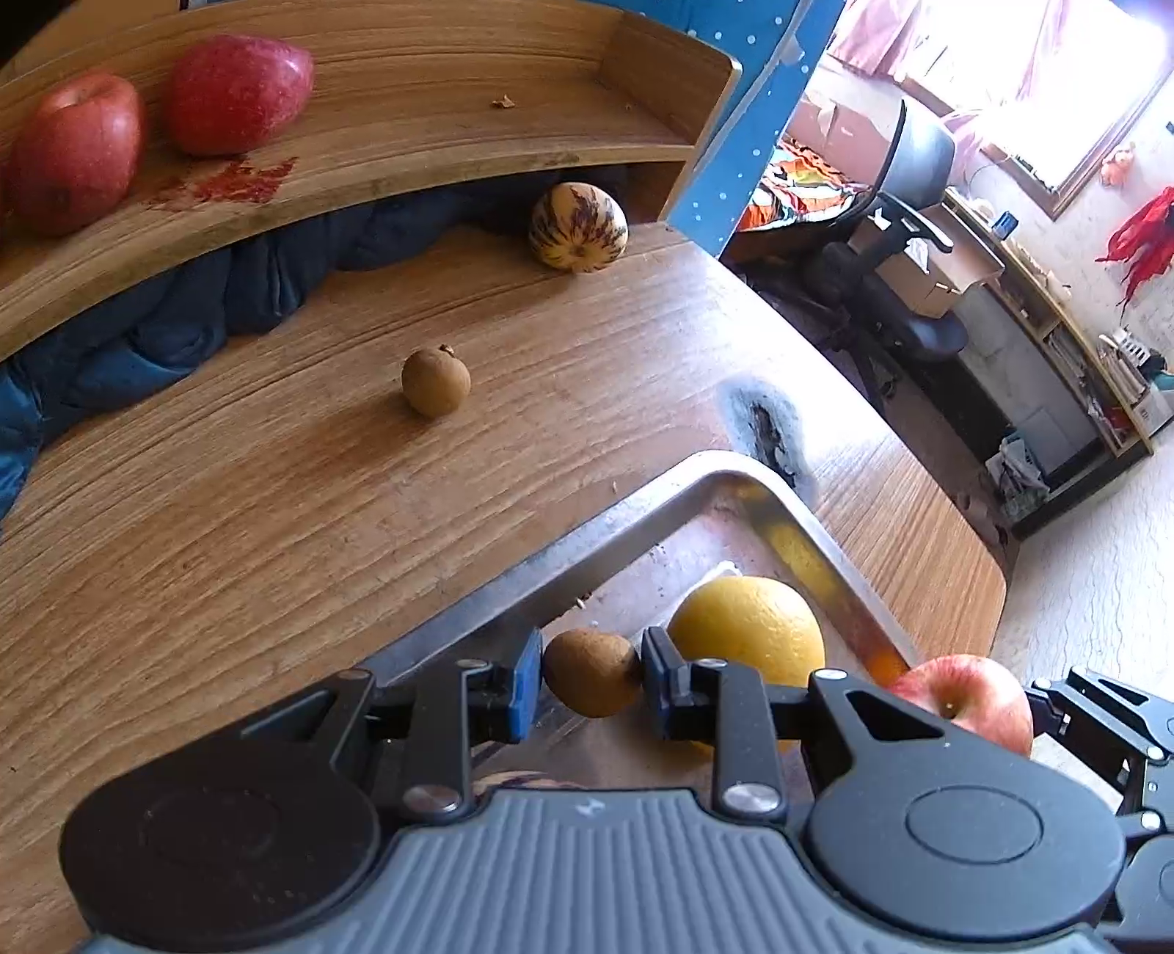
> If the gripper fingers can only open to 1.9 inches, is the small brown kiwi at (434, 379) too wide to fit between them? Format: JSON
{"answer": false}
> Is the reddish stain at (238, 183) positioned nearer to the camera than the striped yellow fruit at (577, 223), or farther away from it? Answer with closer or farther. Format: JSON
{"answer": "closer"}
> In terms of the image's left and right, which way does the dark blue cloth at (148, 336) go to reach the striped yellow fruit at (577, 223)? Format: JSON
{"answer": "right"}
